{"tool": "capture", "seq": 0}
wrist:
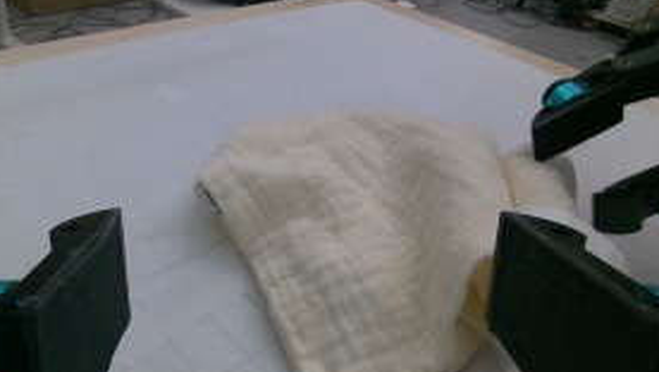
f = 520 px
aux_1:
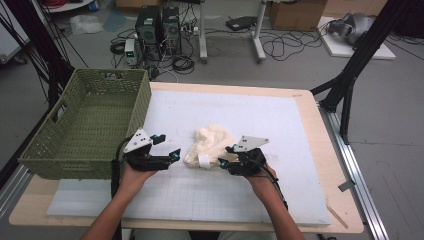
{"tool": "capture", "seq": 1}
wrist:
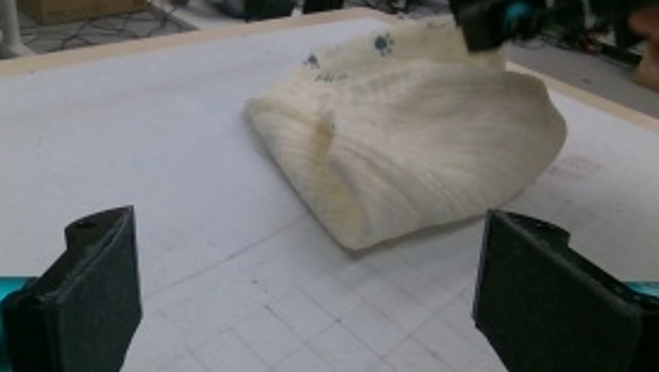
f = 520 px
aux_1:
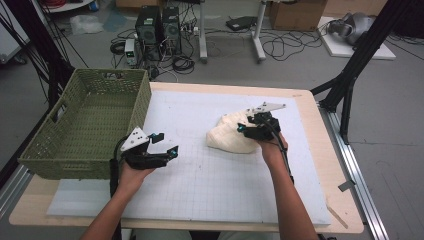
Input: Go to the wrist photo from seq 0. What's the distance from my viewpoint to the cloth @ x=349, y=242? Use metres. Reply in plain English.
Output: The cloth @ x=349, y=242 sits about 0.218 metres away.
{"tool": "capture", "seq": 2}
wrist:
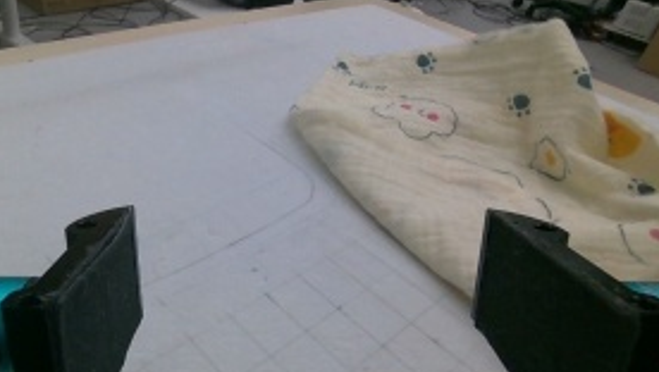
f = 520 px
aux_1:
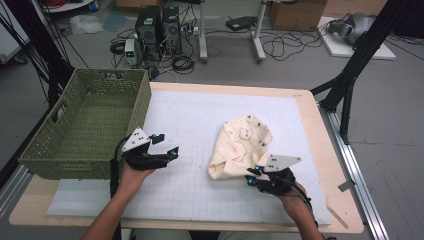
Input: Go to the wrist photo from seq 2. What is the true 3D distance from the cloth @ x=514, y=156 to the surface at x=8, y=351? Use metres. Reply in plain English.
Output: I'd say 0.330 metres.
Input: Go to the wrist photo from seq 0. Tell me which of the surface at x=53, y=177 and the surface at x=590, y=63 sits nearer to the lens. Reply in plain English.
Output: Looks like the surface at x=53, y=177.
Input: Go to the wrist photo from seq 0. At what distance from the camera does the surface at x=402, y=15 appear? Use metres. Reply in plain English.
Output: Roughly 0.596 metres.
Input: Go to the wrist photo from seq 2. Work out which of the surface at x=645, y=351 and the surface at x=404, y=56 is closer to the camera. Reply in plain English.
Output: The closer one is the surface at x=645, y=351.
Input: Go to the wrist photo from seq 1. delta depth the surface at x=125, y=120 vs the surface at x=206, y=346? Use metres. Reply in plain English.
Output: That's about 0.127 metres.
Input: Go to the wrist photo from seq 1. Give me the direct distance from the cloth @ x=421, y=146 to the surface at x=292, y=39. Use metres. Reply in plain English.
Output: Approximately 0.252 metres.
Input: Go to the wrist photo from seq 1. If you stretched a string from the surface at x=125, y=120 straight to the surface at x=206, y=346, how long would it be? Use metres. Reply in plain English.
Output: Just about 0.184 metres.
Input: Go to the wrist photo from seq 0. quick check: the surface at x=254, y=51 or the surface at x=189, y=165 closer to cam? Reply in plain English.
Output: The surface at x=189, y=165 is closest.
